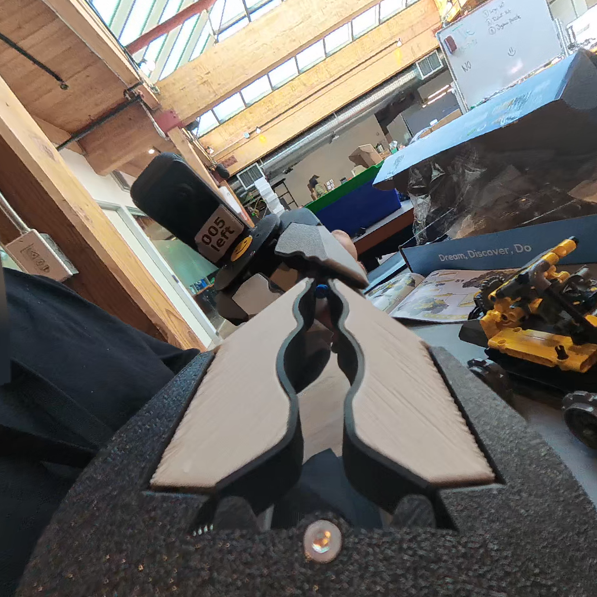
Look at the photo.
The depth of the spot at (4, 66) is three hundred forty centimetres.
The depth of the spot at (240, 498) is six centimetres.
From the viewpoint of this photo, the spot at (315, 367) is thirty-two centimetres away.
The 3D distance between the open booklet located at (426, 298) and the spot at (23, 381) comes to forty-four centimetres.
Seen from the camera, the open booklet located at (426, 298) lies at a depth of forty-eight centimetres.
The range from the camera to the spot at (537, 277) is twenty centimetres.
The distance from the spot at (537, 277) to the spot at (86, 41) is four hundred thirty-six centimetres.
